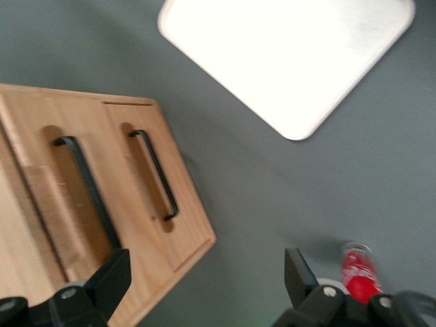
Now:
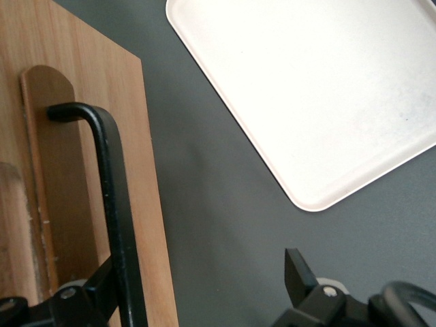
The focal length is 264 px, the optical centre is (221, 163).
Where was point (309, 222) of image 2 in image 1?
[303, 148]
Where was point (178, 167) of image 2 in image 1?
[201, 138]
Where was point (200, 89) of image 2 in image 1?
[199, 77]
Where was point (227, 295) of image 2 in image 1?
[261, 220]
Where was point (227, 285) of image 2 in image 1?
[259, 213]
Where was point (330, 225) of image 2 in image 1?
[319, 145]
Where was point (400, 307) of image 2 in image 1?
on the gripper
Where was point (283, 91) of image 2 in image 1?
[256, 58]
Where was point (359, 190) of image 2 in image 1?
[332, 112]
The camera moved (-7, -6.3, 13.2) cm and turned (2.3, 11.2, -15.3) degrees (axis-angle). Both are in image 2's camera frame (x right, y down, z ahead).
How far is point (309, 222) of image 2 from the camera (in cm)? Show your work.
In image 1: (303, 148)
Lens distortion: small
Corrected for the turn = (303, 148) rotated by (-2.3, -11.2, 15.3) degrees = (249, 173)
Shift in x = 249 − 309 = -60 px
Pixels from centre = 249 − 221 = 28 px
Depth = (focal length × move right − pixels from centre × move ahead) ÷ shift = (264 × (-7) − 28 × 13.2) ÷ (-60) = (-1848 − 369.6) ÷ (-60) = -2217.6 ÷ (-60) = 37.0 cm
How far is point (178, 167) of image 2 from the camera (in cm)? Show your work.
In image 1: (201, 138)
Lens distortion: small
Corrected for the turn = (201, 138) rotated by (-2.3, -11.2, 15.3) degrees = (155, 136)
Shift in y = 136 − 167 = -31 px
Pixels from centre = 136 − 163 = -27 px
Depth = (focal length × move down − pixels from centre × move ahead) ÷ shift = (264 × (-6.3) − (-27) × 13.2) ÷ (-31) = (-1663.2 − (-356.4)) ÷ (-31) = -1306.8 ÷ (-31) = 42.2 cm
